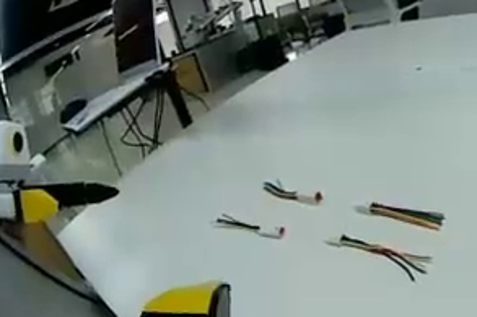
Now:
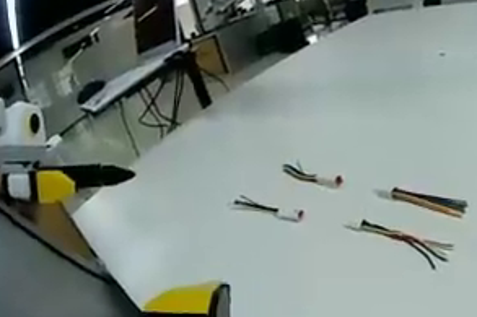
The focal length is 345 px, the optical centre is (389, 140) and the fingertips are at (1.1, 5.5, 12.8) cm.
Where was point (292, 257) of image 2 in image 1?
[276, 273]
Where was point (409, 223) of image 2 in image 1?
[388, 237]
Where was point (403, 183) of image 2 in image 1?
[381, 198]
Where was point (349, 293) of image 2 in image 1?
[332, 307]
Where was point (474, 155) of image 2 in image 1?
[450, 167]
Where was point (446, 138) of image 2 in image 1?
[423, 152]
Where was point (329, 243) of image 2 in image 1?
[311, 258]
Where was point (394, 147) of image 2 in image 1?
[372, 162]
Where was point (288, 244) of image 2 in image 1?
[272, 261]
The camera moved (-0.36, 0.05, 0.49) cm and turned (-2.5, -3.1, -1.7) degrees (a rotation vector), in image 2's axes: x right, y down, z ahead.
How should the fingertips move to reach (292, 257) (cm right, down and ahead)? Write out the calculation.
In image 1: (276, 273)
Lens distortion: too large to triangulate
Estimated depth ≈ 26.2 cm
Right of the camera ≈ -7.9 cm
Down from the camera ≈ 9.5 cm
From the fingertips = (right, down, depth) − fingertips = (-7.9, 9.5, 26.2) − (1.1, 5.5, 12.8) = (-9.0, 4.0, 13.4) cm
Would closing now pinch that exact spot? no
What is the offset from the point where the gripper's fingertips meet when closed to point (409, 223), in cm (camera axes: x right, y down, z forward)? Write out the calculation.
In image 1: (388, 237)
Lens distortion: small
Without the rotation = (388, 237) rotated by (2.5, 3.1, 1.7) degrees = (404, 221)
Shift in x = 404 − 409 = -5 px, too small to triangulate
Estimated depth ≈ 26.9 cm
Right of the camera = (x − centre x) × depth ÷ focal length = (409 − 389) × 26.9 ÷ 345 = 1.6 cm
Down from the camera = (y − centre y) × depth ÷ focal length = (223 − 140) × 26.9 ÷ 345 = 6.5 cm
From the fingertips = (right, down, depth) − fingertips = (1.6, 6.5, 26.9) − (1.1, 5.5, 12.8) = (0.5, 1.0, 14.1) cm
Would closing now pinch that exact spot? no
